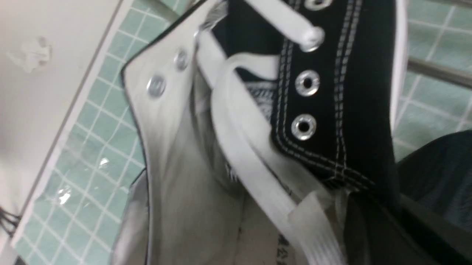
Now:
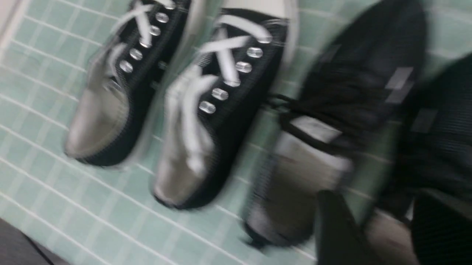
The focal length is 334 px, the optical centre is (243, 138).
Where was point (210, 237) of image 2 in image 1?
out of view
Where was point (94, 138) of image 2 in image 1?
out of view
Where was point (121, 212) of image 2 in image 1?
out of view
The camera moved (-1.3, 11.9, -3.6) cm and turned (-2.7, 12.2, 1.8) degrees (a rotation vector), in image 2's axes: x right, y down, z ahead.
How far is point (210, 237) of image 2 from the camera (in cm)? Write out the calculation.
Match in image 1: out of view, so can't triangulate
Depth ≈ 38.4 cm
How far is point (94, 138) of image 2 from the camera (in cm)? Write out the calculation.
Match in image 1: out of view, so can't triangulate
Depth ≈ 34.8 cm
